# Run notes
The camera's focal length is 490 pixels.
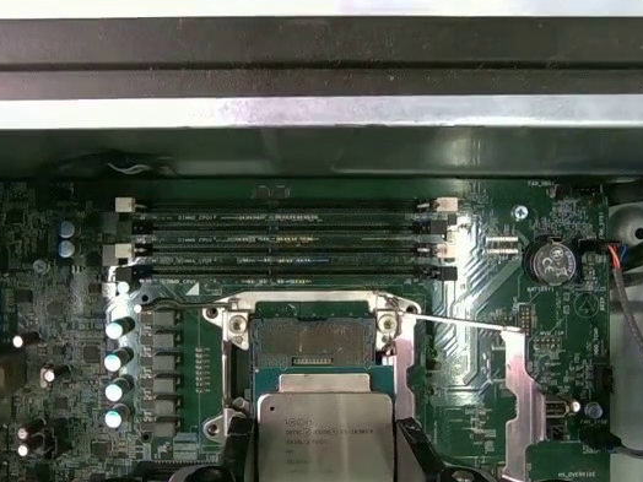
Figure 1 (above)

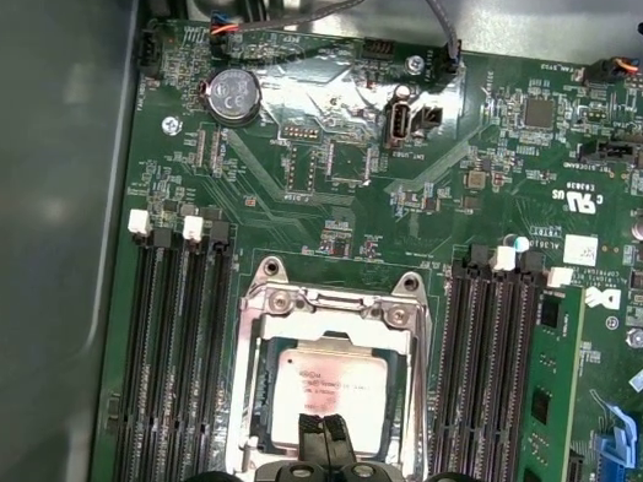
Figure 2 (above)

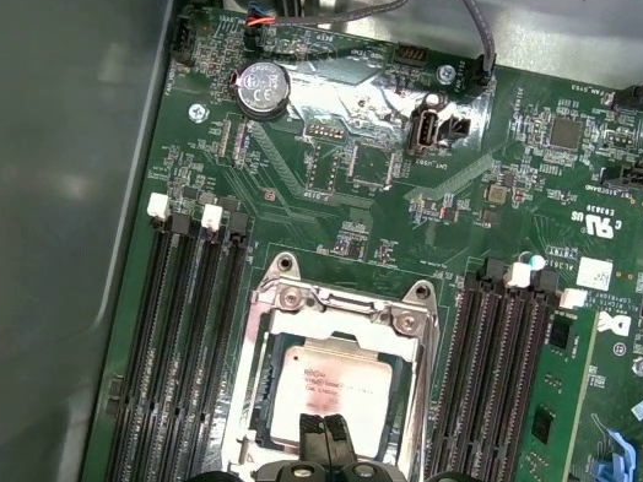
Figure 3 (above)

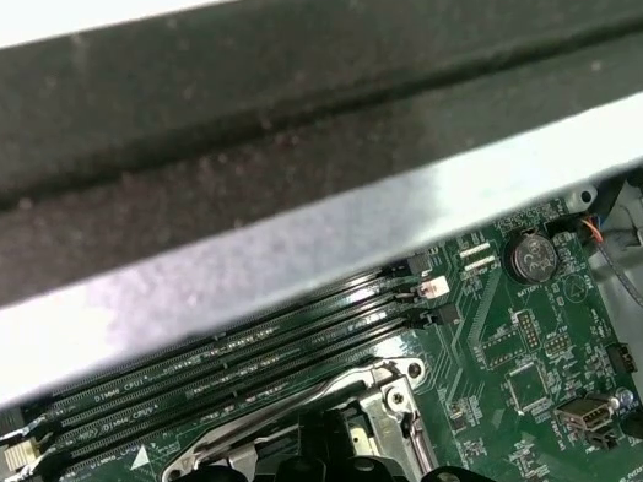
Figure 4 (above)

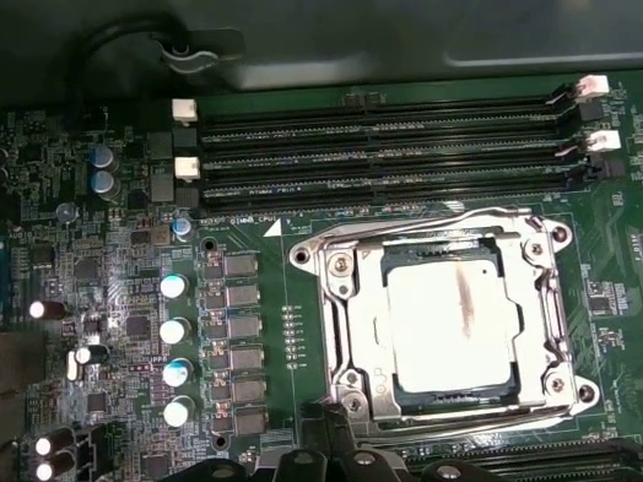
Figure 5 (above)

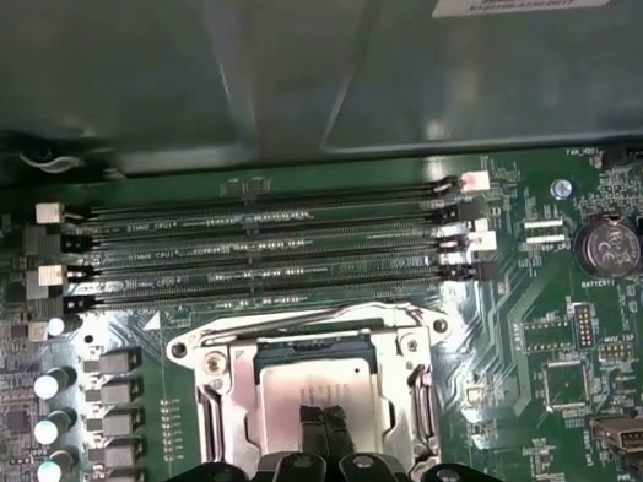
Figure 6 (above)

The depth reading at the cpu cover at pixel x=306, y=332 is 17.3 centimeters.
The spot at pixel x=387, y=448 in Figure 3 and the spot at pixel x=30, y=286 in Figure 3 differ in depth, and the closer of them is the spot at pixel x=30, y=286 in Figure 3.
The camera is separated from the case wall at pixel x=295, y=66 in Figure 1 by 8.1 centimeters.
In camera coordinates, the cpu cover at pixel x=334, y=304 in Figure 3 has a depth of 18.9 centimeters.
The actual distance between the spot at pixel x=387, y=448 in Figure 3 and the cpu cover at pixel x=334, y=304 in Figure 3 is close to 6.0 centimeters.
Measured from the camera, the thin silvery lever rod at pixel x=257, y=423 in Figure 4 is 16.9 centimeters away.
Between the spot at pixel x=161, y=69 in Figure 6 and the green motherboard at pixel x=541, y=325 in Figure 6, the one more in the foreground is the spot at pixel x=161, y=69 in Figure 6.
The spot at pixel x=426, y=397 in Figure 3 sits 19.2 centimeters from the camera.
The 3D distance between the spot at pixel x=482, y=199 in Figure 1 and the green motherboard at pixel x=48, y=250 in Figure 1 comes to 20.9 centimeters.
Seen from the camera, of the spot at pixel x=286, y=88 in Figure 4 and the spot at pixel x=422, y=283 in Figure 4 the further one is the spot at pixel x=422, y=283 in Figure 4.
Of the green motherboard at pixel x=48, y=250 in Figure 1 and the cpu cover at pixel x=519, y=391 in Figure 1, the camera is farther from the green motherboard.
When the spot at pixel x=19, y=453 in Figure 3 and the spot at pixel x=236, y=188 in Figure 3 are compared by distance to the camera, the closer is the spot at pixel x=19, y=453 in Figure 3.
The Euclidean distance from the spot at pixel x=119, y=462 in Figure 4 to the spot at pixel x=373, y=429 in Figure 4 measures 8.8 centimeters.
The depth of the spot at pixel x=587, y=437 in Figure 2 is 20.0 centimeters.
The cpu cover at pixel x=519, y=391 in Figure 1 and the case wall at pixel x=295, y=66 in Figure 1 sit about 15.3 centimeters from each other.
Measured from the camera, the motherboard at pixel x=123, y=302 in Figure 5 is 16.4 centimeters away.
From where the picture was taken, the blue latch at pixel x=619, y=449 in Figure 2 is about 18.8 centimeters away.
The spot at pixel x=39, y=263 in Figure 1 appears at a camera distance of 22.2 centimeters.
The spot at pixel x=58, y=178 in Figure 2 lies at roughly 14.5 centimeters from the camera.
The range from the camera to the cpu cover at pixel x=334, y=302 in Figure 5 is 16.5 centimeters.
